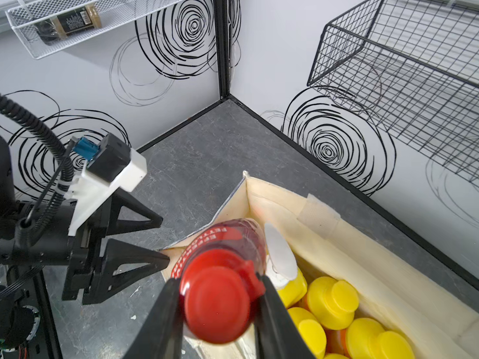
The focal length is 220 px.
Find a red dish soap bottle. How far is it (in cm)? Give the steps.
Pixel: (217, 267)
Endpoints: (180, 279), (261, 281)
Size in pixels = √((261 − 180)² + (281 − 279)²) = 81 px
True size ≈ 3.0 cm
Distance = focal length × true size / size in pixels = 220 × 3.0 / 81 = 8.1 cm
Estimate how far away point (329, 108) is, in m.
0.561
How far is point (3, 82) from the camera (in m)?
0.454
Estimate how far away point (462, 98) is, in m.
0.350
